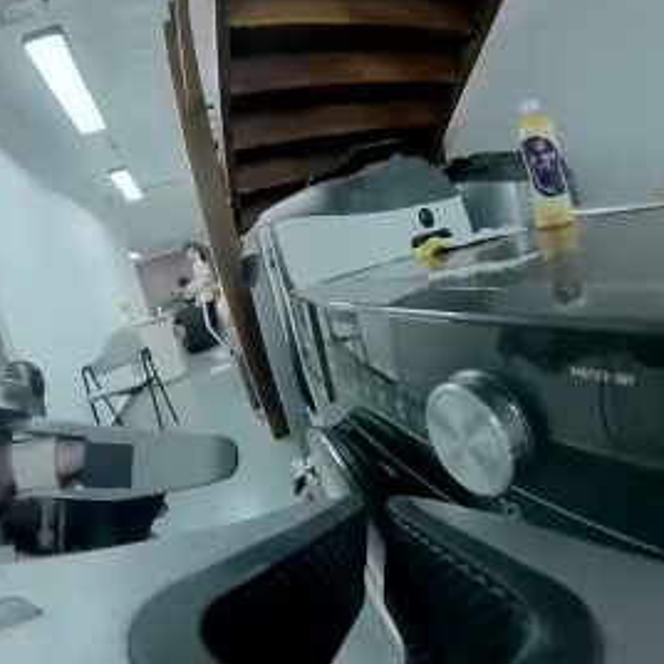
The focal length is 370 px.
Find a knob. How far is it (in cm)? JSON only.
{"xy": [481, 429], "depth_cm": 16.7}
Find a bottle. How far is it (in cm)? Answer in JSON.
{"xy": [541, 164], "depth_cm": 54.7}
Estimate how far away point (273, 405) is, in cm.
184.9
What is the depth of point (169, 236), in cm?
386.3
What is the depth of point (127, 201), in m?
3.615
